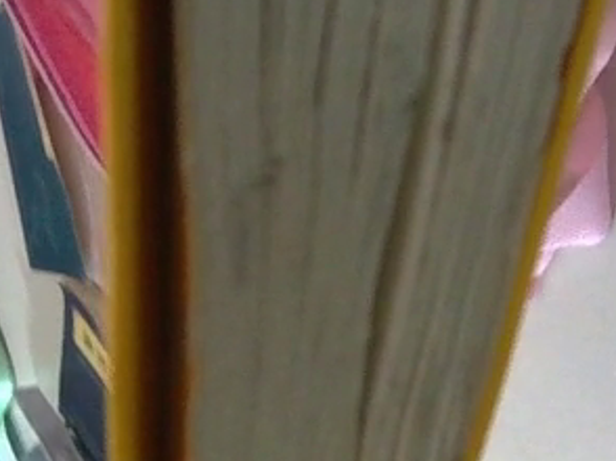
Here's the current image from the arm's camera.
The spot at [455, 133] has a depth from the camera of 2 in.
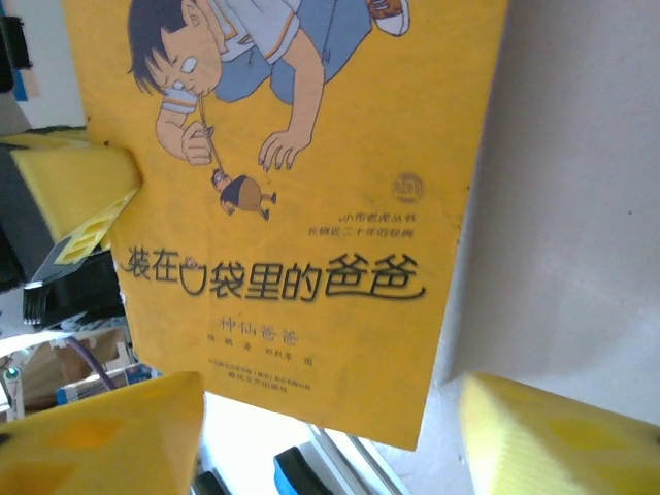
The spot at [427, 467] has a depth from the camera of 8 in.
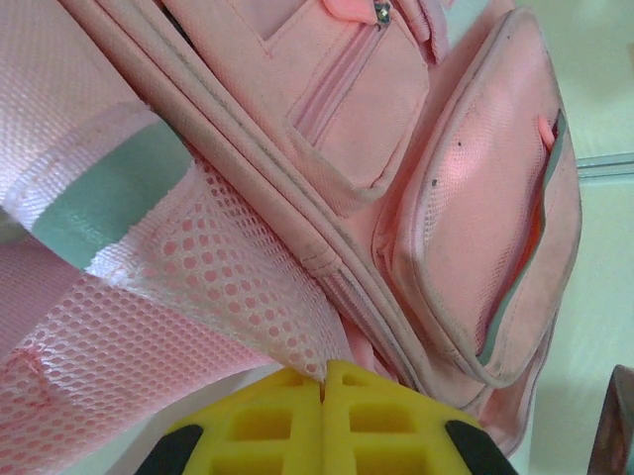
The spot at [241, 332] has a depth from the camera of 3 in.
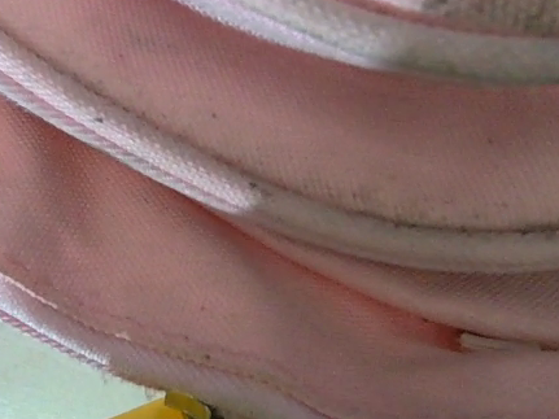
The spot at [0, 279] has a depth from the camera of 3 in.
